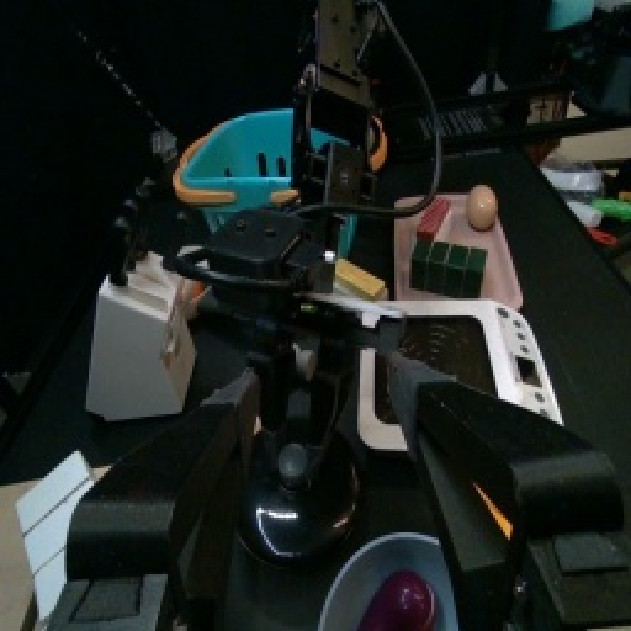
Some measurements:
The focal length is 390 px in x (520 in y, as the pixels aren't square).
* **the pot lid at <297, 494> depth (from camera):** 0.33 m
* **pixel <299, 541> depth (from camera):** 0.31 m
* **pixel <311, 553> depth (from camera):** 0.31 m
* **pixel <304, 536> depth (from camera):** 0.31 m
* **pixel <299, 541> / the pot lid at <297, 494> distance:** 0.03 m
